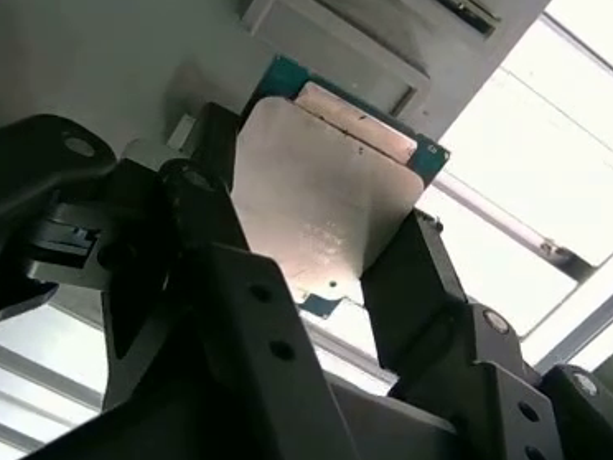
the cpu seen at [330, 200] camera range = 15 centimetres.
pixel [585, 168] vs pixel [244, 361] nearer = Pixel [244, 361].
the cpu seen at [330, 200] / pixel [585, 168] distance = 12 centimetres.
straight-line distance pixel [106, 185] to pixel [277, 129] = 4 centimetres.
pixel [106, 185] camera depth = 11 centimetres.
